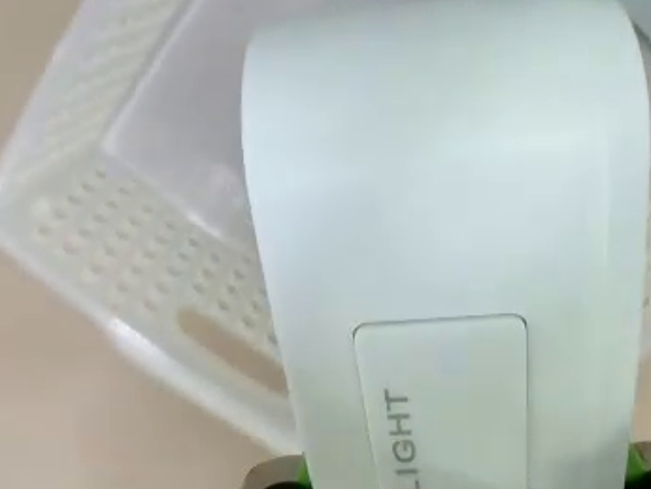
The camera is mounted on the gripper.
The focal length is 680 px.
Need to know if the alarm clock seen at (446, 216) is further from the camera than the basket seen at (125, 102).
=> no
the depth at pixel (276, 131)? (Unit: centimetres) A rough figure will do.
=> approximately 8 cm
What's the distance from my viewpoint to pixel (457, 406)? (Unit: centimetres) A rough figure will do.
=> approximately 9 cm
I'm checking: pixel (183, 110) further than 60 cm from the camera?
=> no
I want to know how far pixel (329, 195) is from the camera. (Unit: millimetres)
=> approximately 77 mm
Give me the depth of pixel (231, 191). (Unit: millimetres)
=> approximately 289 mm
